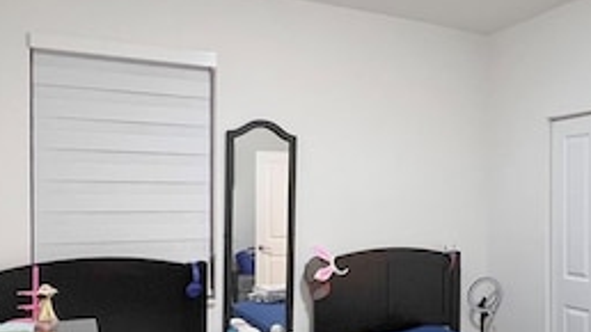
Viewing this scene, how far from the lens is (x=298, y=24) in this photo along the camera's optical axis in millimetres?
4070

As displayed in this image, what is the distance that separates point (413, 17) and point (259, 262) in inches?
75.8

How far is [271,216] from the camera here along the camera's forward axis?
3890mm

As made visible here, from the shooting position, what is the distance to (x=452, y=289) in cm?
420

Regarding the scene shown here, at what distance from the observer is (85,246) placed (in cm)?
359

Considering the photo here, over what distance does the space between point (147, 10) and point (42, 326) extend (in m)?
2.59

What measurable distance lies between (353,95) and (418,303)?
1444 mm

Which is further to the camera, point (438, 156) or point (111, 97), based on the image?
point (438, 156)

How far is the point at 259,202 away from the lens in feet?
12.7

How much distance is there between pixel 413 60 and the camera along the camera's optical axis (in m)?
4.35

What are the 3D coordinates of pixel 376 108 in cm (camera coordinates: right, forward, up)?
(56, 422, 37)

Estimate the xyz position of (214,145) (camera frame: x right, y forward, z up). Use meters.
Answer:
(-0.43, 3.84, 0.10)

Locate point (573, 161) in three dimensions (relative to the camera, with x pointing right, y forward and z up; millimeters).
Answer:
(1747, 3710, 42)

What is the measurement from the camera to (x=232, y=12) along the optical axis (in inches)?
155

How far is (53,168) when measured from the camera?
360cm

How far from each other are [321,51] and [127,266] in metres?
1.74

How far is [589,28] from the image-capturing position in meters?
3.60

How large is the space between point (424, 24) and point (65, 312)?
2860 millimetres

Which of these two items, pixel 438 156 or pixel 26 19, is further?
pixel 438 156

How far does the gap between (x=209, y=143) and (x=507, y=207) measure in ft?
6.75
